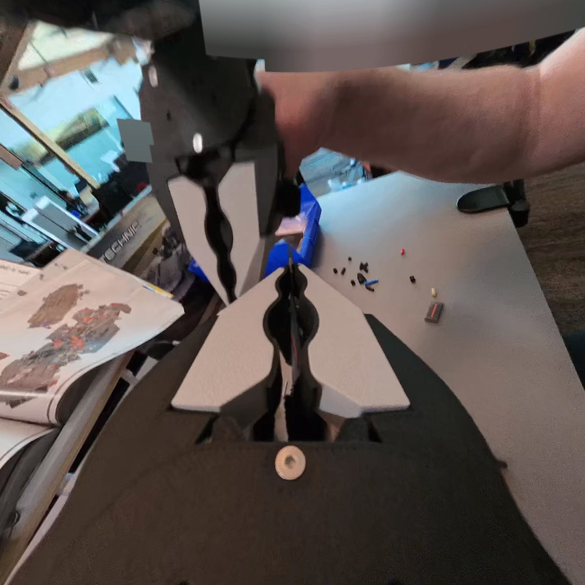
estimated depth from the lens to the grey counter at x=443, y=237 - 427 millimeters
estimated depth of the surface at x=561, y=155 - 238 millimeters
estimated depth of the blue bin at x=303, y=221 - 582 millimeters
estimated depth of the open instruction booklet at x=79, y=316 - 367 millimeters
